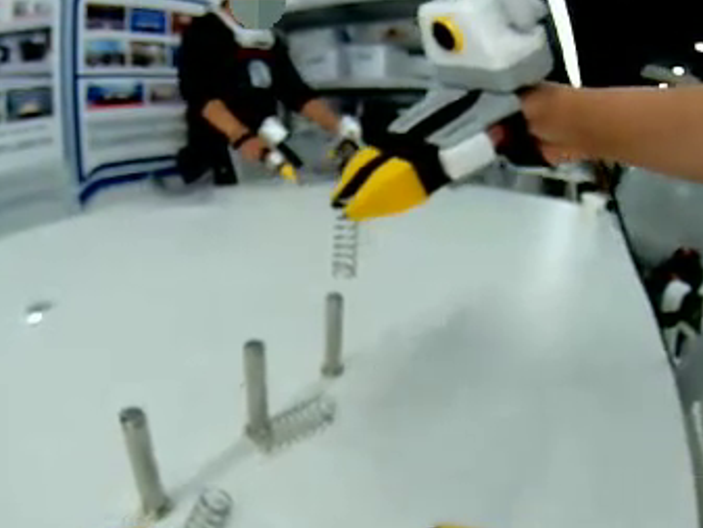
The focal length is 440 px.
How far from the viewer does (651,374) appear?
32.3cm

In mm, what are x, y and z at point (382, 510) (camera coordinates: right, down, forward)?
(18, 116, 188)

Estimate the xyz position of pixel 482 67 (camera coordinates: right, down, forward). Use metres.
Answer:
(0.084, -0.123, 0.249)

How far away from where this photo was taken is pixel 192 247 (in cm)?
63.0

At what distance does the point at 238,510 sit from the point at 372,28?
4.155 meters

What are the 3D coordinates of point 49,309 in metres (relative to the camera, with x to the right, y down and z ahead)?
(-0.320, 0.040, 0.390)

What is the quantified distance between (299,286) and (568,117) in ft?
1.055

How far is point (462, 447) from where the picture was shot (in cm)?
23.5

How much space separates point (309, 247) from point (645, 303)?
487 millimetres

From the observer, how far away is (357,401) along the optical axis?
0.910 feet

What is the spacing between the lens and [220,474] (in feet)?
0.663

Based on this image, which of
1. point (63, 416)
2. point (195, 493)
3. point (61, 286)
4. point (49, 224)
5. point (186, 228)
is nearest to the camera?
point (195, 493)

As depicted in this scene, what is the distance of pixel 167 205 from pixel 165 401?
2.777ft

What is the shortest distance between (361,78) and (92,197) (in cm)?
169.6

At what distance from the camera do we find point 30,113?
1.632 metres

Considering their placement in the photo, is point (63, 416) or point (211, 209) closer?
point (63, 416)

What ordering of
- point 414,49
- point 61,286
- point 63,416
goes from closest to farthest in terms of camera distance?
point 63,416 < point 61,286 < point 414,49

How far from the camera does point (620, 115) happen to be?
0.256m

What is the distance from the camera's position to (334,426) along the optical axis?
250mm

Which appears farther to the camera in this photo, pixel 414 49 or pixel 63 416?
pixel 414 49

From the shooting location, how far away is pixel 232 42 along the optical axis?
4.565ft

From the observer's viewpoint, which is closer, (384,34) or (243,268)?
(243,268)

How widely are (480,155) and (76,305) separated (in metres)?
0.411
